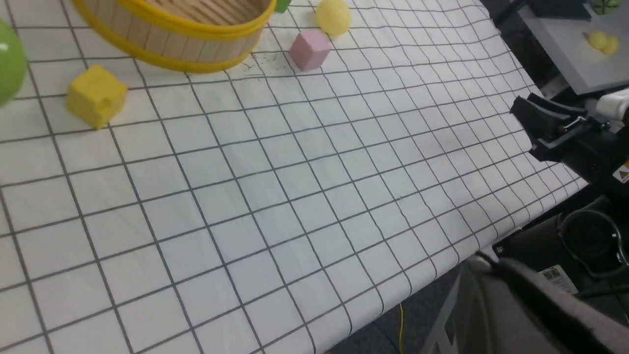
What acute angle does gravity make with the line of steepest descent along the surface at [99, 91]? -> 88 deg
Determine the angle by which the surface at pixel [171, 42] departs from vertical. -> 1 deg
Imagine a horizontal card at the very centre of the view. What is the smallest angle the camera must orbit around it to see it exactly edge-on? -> 48 deg
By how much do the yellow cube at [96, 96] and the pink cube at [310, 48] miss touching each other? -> 23.9 cm
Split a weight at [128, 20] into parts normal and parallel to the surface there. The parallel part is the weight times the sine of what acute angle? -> 89 deg
